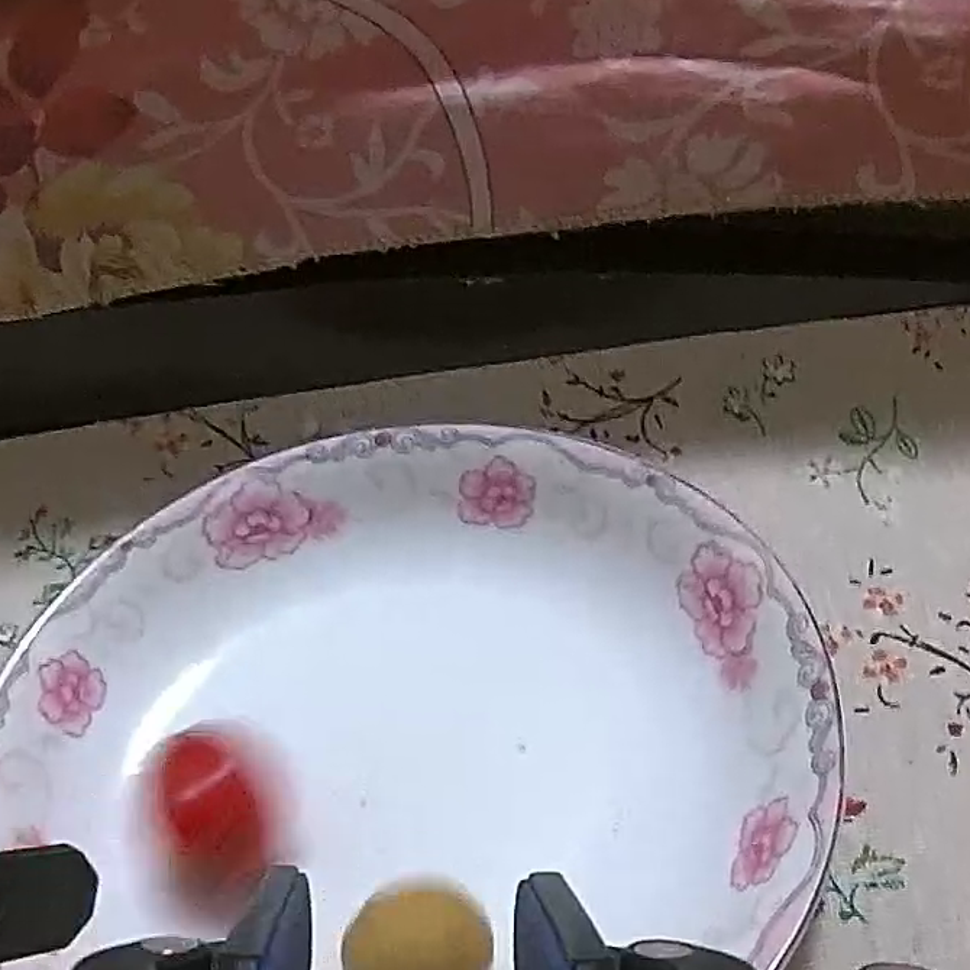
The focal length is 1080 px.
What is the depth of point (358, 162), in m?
0.262
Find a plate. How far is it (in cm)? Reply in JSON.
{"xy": [498, 656], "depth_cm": 24.8}
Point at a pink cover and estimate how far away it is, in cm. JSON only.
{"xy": [507, 36], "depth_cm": 24.0}
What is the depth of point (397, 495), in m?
0.268
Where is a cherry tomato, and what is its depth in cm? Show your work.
Location: (209, 794)
Edge pixels: (200, 727), (221, 885)
Size in pixels = sqrt((221 - 200)^2 + (885 - 727)^2) = 159 px
Physical size: about 3.2 cm
Distance from the camera = focal length * physical size / size in pixels = 1080 * 3.2 / 159 = 21.7 cm
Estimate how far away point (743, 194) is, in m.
0.253
